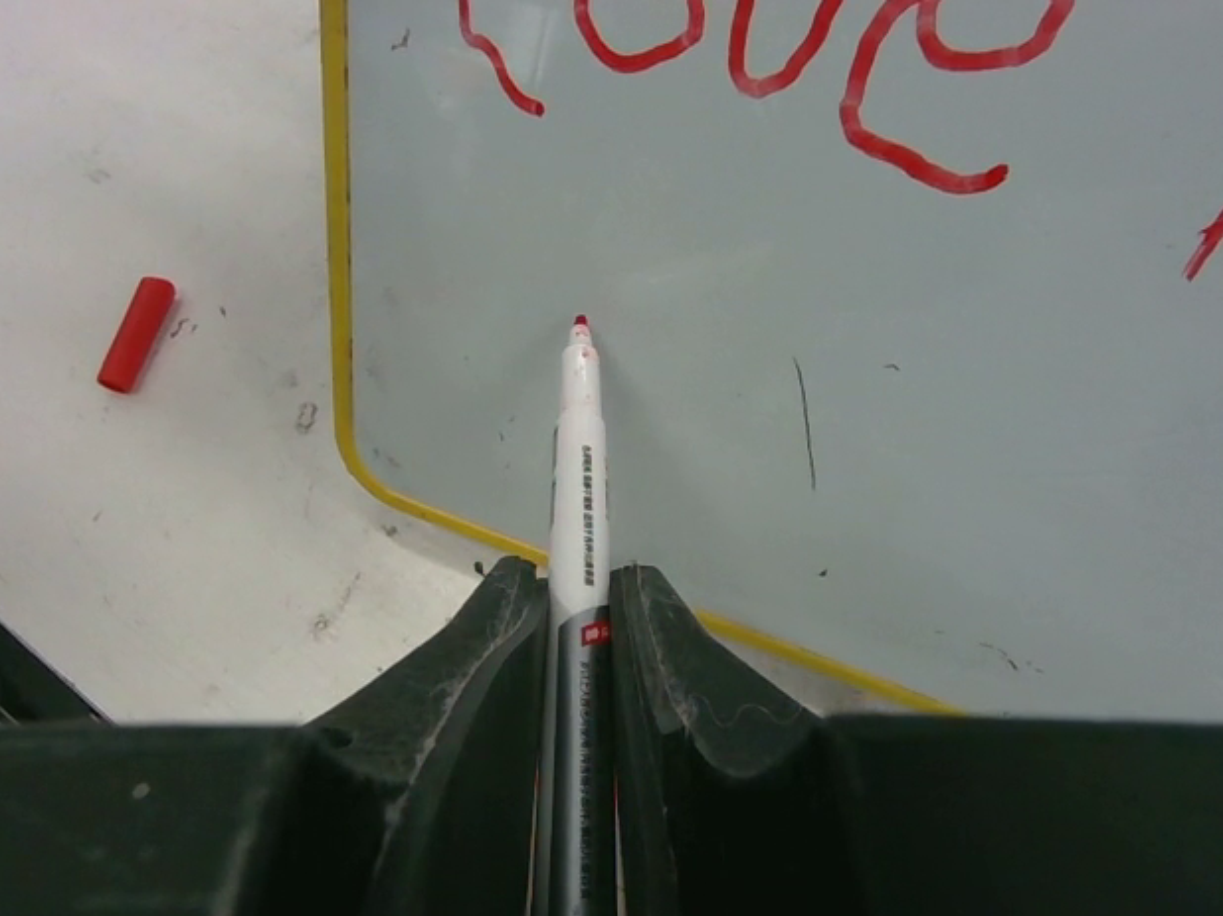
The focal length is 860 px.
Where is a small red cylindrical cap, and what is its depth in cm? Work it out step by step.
Position in the image: (155, 291)
Opposite edges: (112, 388), (162, 280)
Span in pixels = √((162 − 112)² + (388 − 280)²) = 119 px
Physical span ≈ 4.2 cm
Distance from the camera = focal length × physical span / span in pixels = 860 × 4.2 / 119 = 30.4 cm
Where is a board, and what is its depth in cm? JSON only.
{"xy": [1024, 357], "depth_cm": 16.5}
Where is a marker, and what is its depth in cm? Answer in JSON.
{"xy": [568, 841], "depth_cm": 10.2}
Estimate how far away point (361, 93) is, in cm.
18.6
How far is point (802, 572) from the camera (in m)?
0.219
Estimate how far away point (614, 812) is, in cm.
10.7
